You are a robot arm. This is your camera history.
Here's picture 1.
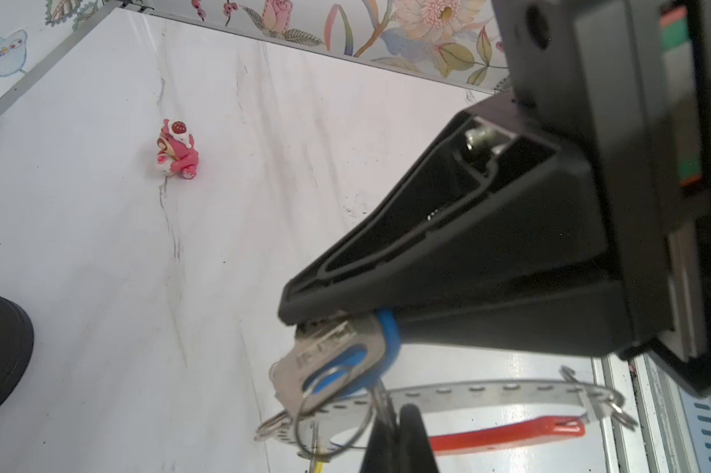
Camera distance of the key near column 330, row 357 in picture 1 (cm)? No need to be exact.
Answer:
Approximately 8 cm.
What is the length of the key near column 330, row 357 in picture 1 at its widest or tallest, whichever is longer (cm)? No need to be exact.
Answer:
Approximately 3 cm.
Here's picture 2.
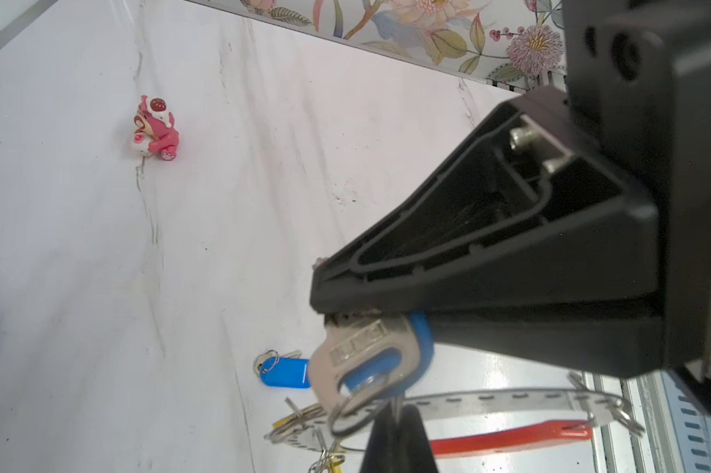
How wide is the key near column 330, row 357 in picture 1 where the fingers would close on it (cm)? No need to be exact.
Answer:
Approximately 2 cm.
